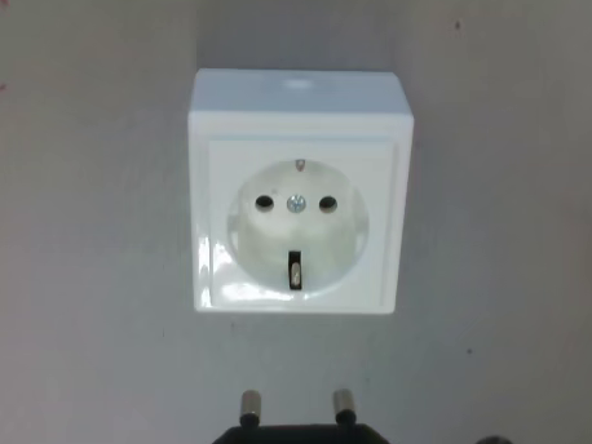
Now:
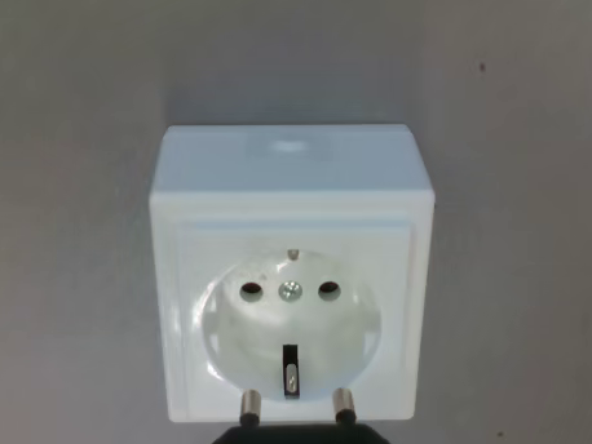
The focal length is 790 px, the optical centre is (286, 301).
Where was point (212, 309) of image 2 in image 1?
[234, 212]
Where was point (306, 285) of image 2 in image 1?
[309, 199]
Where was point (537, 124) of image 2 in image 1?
[503, 76]
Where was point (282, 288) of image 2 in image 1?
[289, 201]
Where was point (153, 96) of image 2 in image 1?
[186, 43]
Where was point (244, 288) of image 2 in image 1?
[259, 201]
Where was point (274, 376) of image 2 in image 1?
[281, 274]
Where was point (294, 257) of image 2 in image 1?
[300, 168]
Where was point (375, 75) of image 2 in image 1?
[370, 30]
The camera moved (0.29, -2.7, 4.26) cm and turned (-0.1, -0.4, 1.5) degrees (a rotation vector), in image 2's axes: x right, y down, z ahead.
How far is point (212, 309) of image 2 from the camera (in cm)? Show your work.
Same point in image 1: (234, 212)
Lens distortion: small
With the camera's turn undone = (234, 212) rotated by (0.1, 0.4, -1.5) degrees = (237, 212)
Parallax in y = 212 - 309 = -97 px
Pixels from centre = 212 - 301 = -89 px
Depth = (focal length · move down - pixels from centre · move ahead) / parallax = (790 · (-2.7) - (-89) · 4.26) / (-97) = (-2133 - (-379.14)) / (-97) = -1753.86 / (-97) = 18.1 cm
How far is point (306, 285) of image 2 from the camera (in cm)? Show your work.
Same point in image 1: (309, 199)
Lens distortion: small
With the camera's turn undone = (309, 199) rotated by (0.1, 0.4, -1.5) degrees = (312, 197)
Parallax in y = 197 - 285 = -88 px
Pixels from centre = 197 - 301 = -104 px
Depth = (focal length · move down - pixels from centre · move ahead) / parallax = (790 · (-2.7) - (-104) · 4.26) / (-88) = (-2133 - (-443.04)) / (-88) = -1689.96 / (-88) = 19.2 cm
